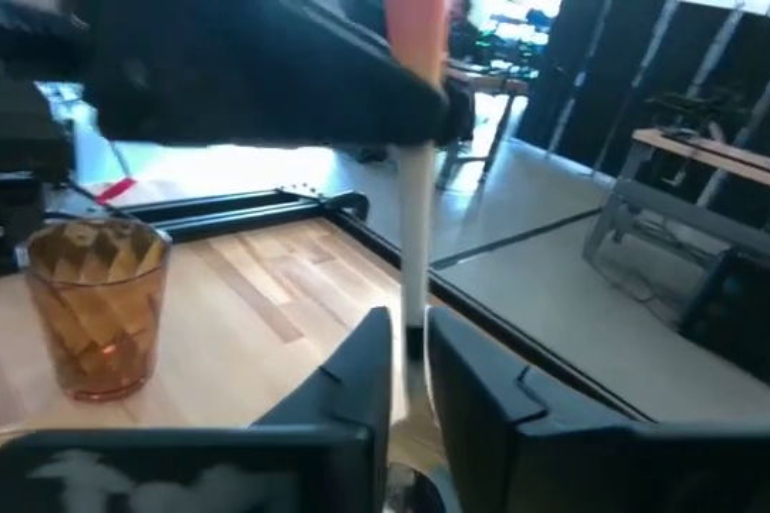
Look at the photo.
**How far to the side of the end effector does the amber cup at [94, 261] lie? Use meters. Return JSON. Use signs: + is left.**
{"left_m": 0.217}

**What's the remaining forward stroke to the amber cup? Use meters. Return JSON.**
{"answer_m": 0.218}

